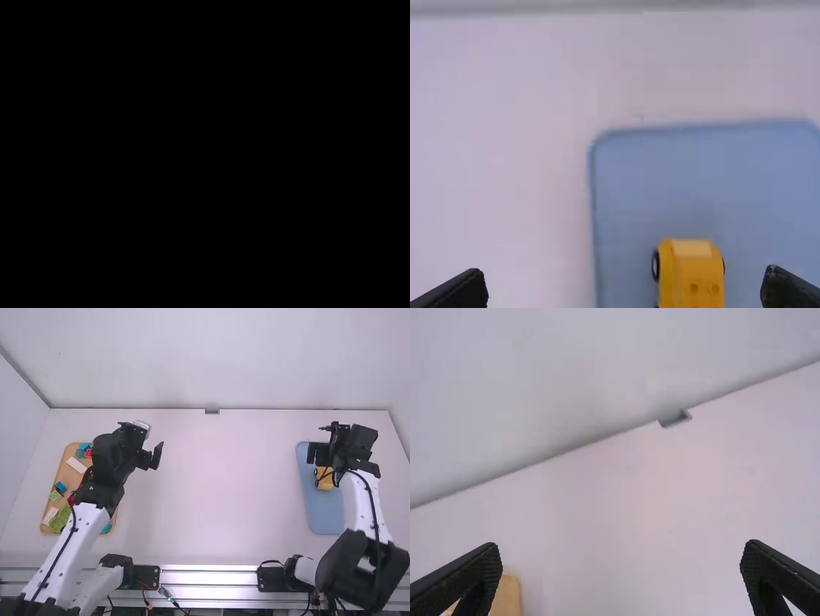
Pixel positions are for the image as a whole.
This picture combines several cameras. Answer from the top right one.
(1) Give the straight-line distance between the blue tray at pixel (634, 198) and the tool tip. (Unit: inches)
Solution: 7.3in
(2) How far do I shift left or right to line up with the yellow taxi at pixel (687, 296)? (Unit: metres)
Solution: right 0.044m
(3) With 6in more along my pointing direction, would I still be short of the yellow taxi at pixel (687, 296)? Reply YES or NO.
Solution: NO
